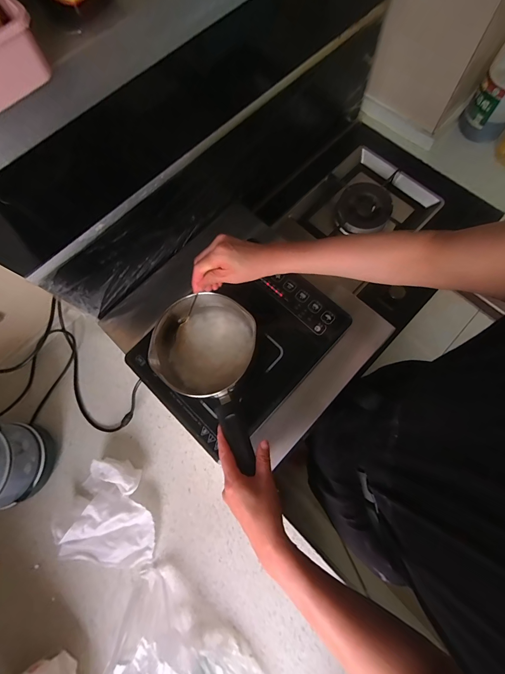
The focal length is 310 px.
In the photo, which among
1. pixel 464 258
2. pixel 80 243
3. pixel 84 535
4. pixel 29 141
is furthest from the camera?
pixel 84 535

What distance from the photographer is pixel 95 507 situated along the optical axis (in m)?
0.62

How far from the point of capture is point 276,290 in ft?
1.99

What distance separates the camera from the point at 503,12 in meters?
0.62

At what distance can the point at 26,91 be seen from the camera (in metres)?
0.32

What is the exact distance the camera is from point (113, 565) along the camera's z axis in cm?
64.8

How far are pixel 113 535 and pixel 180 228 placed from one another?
2.106 ft

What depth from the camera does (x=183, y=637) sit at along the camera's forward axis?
1.895 ft

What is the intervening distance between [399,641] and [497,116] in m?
1.13

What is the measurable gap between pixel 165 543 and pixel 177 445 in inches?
7.11

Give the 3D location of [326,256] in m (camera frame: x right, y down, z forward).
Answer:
(0.106, -0.115, 0.427)

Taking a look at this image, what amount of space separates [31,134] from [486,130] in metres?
1.09

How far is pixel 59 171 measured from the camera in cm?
65.8

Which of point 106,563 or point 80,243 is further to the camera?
point 106,563

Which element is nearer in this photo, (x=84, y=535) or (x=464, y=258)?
(x=464, y=258)

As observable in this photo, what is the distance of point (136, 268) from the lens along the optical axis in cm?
66.1

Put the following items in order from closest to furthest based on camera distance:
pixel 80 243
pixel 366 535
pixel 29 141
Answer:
pixel 29 141 < pixel 366 535 < pixel 80 243

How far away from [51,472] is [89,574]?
214mm

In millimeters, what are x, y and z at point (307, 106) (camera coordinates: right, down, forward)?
(155, -645, 821)

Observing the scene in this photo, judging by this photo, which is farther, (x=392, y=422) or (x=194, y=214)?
(x=194, y=214)

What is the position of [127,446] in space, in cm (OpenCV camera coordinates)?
(-26.8, 23.4, 70.3)

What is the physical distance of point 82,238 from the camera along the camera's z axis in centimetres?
51.2

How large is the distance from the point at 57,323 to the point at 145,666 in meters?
0.66
